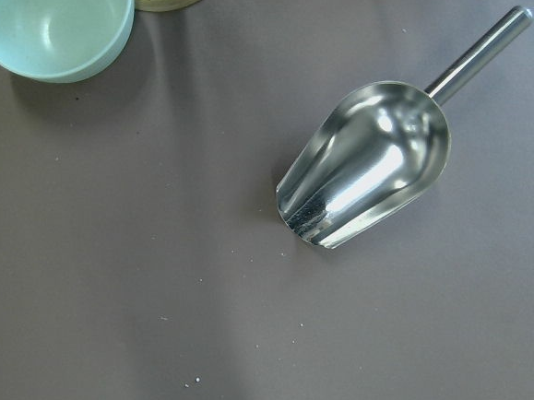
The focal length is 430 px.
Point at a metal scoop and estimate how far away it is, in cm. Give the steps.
Position in the image: (379, 151)
Edge pixels: (368, 85), (448, 150)
Apparent span = sqrt((448 - 368)^2 + (150 - 85)^2) = 103 px
Actual span ≈ 8.0 cm
Depth = focal length * actual span / apparent span = 430 * 8.0 / 103 = 33.4 cm
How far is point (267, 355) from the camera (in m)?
0.369
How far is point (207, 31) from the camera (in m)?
0.386
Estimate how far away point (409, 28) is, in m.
0.374
